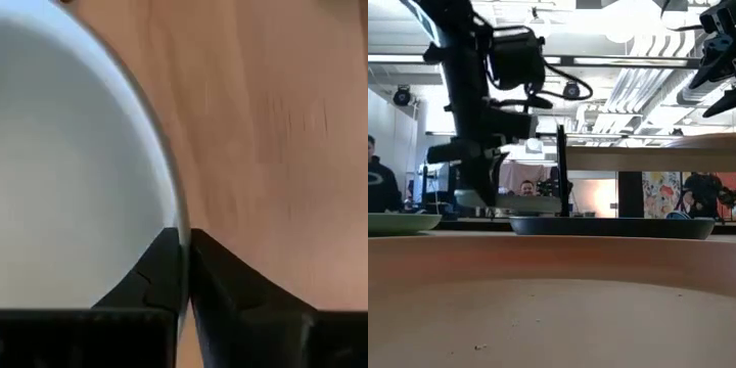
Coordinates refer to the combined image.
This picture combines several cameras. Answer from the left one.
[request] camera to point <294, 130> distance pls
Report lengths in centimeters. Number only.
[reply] 14.4
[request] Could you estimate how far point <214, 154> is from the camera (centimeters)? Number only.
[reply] 15.4
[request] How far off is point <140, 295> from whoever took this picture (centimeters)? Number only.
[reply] 6.2
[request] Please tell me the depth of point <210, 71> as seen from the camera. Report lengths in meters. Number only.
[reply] 0.146
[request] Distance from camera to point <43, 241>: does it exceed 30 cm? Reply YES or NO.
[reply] NO
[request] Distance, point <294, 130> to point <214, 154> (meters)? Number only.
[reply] 0.035
